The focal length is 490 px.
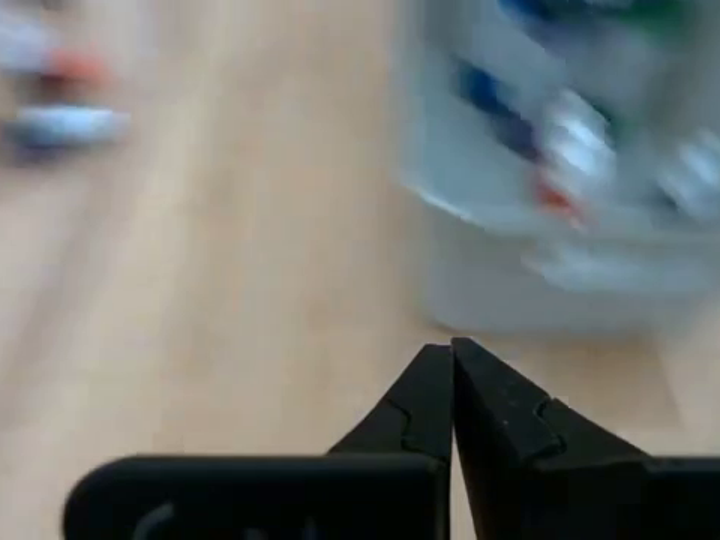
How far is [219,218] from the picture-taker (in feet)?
0.75

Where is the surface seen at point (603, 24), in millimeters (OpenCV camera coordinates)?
(112, -113, 214)

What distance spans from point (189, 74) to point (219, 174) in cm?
8.2

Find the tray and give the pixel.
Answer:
[626, 225]

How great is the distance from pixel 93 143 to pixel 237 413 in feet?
0.54

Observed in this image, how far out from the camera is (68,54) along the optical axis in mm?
297

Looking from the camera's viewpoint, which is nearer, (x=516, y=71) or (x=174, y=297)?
(x=174, y=297)

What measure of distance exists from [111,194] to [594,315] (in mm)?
220

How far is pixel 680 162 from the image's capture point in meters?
0.21

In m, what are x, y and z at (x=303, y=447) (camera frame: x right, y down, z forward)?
(-0.019, 0.063, 0.173)

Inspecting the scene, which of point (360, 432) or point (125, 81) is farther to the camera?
point (125, 81)

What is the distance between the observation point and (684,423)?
16.9cm

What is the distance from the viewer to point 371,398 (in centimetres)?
18.1

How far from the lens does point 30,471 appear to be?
175 millimetres

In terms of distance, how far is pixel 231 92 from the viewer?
0.27 meters

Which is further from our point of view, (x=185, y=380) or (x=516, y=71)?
(x=516, y=71)

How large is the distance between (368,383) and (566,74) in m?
0.17

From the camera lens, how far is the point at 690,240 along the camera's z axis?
133mm
